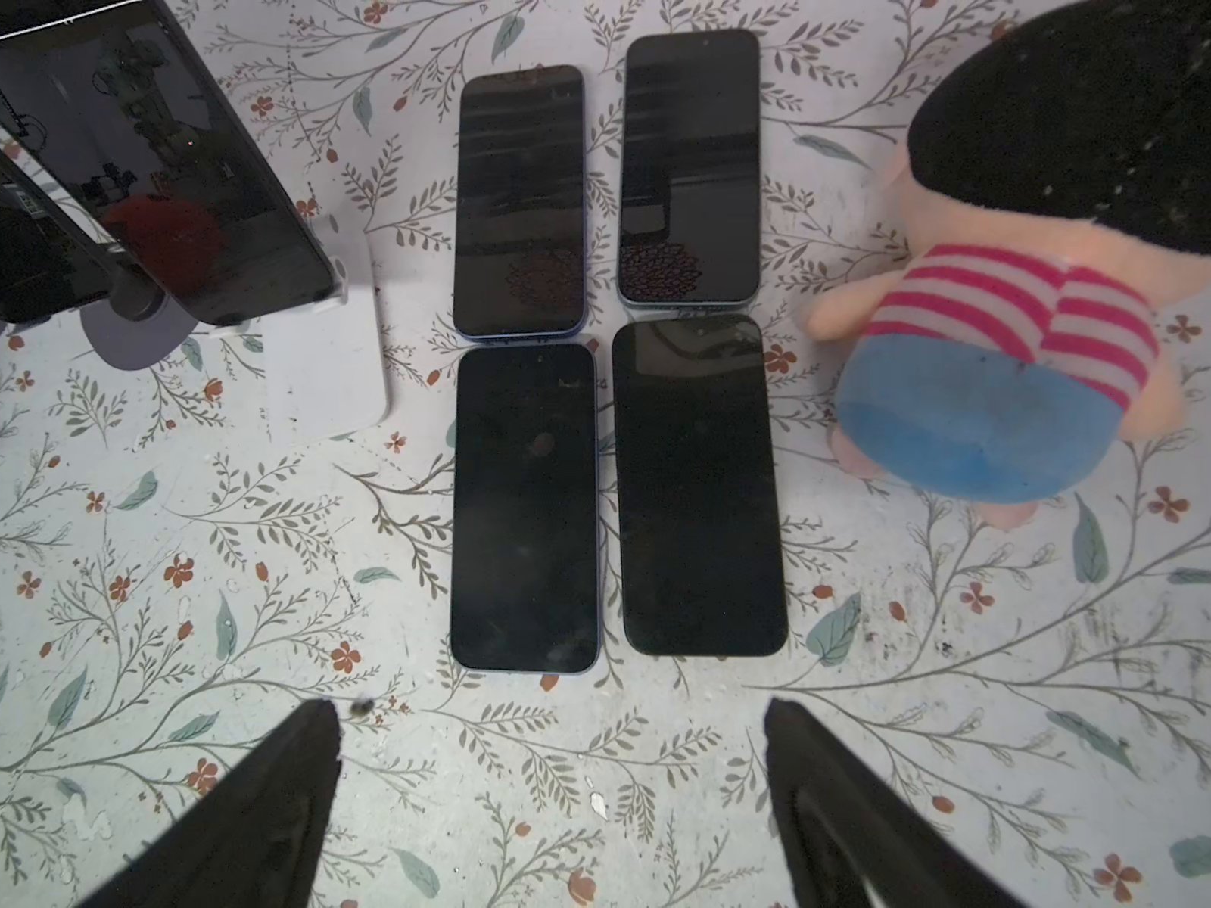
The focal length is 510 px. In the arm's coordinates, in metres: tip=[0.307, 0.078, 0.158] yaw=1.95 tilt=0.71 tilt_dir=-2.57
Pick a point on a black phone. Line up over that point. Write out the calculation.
Black phone: pixel (524, 483)
Where the gripper would land: (597, 632)
Gap right in the picture ≈ -0.034 m
Gap up in the picture ≈ 0.064 m
Picture right, in the arm's axes = (cos(yaw), sin(yaw)) = (cos(1.95), sin(1.95)) = (-0.370, 0.929)
Picture up, in the arm's axes = (-sin(yaw), cos(yaw)) = (-0.929, -0.370)
Move = gap right * picture right + gap up * picture up = -0.034 * (-0.370, 0.929) + 0.064 * (-0.929, -0.370) = (-0.047, -0.055) m
Target = tip + move = (0.307, 0.078) + (-0.047, -0.055) = (0.260, 0.023) m
Length of the move = sqrt((-0.047)^2 + (-0.055)^2) = 0.072 m
Already lined up (within 0.02 m)? 0.072 >= 0.02, so no
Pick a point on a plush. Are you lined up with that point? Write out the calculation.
Plush: pixel (1084, 175)
Where the gripper would land: (597, 632)
Gap right in the picture ≈ 0.164 m
Gap up in the picture ≈ 0.141 m
Picture right, in the arm's axes = (cos(yaw), sin(yaw)) = (cos(1.95), sin(1.95)) = (-0.370, 0.929)
Picture up, in the arm's axes = (-sin(yaw), cos(yaw)) = (-0.929, -0.370)
Move = gap right * picture right + gap up * picture up = 0.164 * (-0.370, 0.929) + 0.141 * (-0.929, -0.370) = (-0.192, 0.100) m
Target = tip + move = (0.307, 0.078) + (-0.192, 0.100) = (0.115, 0.178) m
Length of the move = sqrt((-0.192)^2 + 0.100^2) = 0.216 m
Lined up (within 0.02 m)? 0.216 >= 0.02, so no
